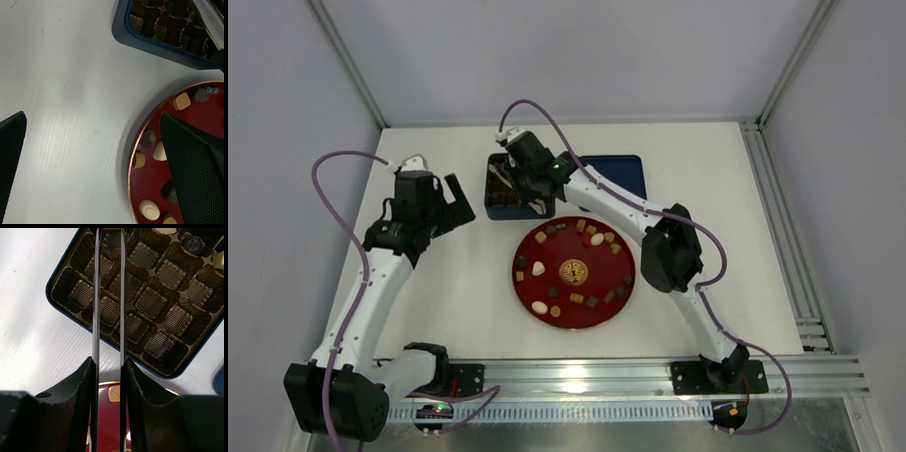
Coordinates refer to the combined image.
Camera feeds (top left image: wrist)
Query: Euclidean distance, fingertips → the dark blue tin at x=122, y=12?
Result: 7.6 in
